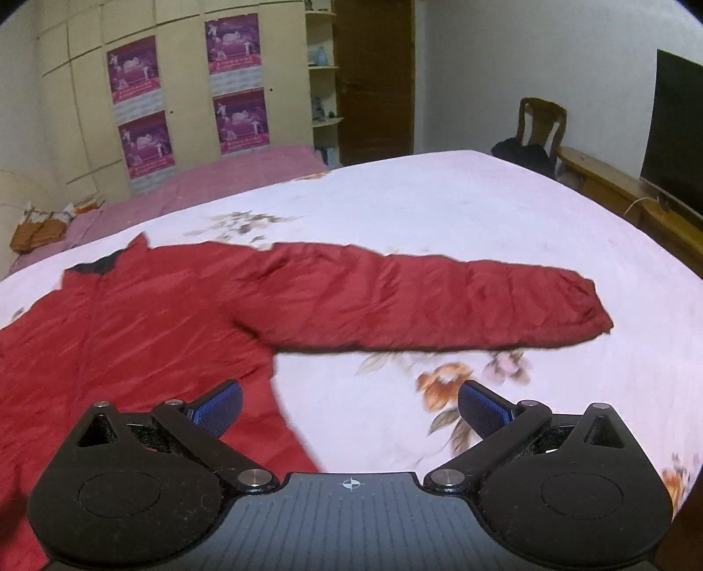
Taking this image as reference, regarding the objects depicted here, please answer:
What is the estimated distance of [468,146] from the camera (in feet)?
8.206

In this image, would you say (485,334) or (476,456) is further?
(485,334)

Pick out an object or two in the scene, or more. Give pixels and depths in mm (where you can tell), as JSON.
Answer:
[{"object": "sheet", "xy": [440, 211], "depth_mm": 519}, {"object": "jacket", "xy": [145, 325], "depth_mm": 320}, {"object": "low wooden bench", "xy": [623, 193], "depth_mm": 1025}, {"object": "dark screen", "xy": [676, 127]}, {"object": "wooden chair", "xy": [541, 127], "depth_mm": 1670}]

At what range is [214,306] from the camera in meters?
0.343

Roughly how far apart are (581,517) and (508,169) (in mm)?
821

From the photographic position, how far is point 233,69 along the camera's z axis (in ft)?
5.669

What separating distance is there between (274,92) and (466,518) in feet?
8.290

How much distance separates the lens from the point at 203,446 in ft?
0.223

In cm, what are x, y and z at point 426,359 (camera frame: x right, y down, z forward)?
(6.4, 4.8, 28.7)

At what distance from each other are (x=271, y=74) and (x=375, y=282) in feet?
7.445

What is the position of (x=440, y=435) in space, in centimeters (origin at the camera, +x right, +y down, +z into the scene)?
(6.4, 9.8, 22.8)

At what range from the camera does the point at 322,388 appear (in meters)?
0.267

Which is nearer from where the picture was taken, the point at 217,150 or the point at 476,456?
the point at 476,456

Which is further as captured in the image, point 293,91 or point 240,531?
point 293,91

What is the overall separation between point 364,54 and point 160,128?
1.831 metres

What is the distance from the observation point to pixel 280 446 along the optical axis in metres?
0.216

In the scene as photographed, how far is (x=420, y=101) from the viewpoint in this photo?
110.27 inches

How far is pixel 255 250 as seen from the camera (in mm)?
430
